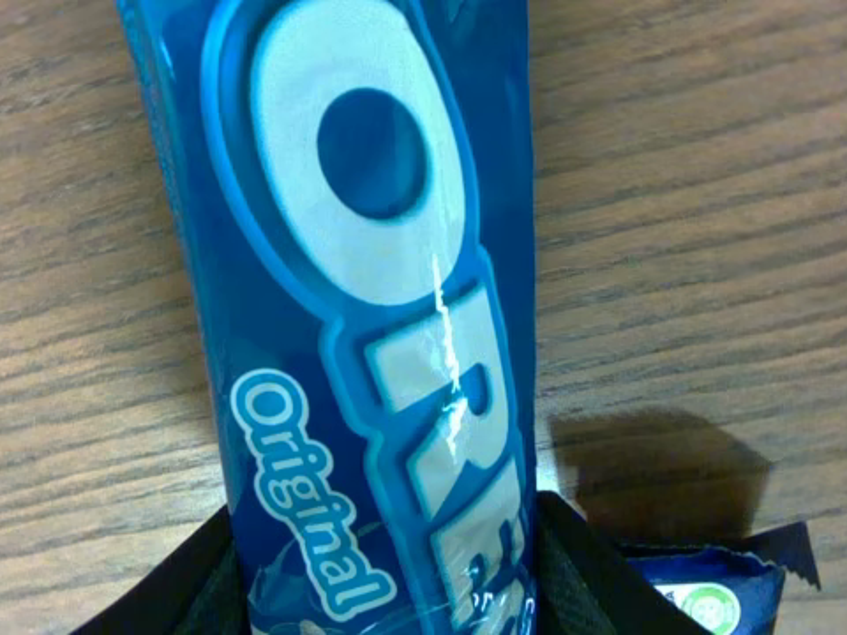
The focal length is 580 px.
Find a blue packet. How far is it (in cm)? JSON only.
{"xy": [339, 106], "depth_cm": 5.5}
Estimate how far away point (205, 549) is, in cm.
7.2
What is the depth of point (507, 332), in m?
0.067
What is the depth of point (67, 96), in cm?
9.3
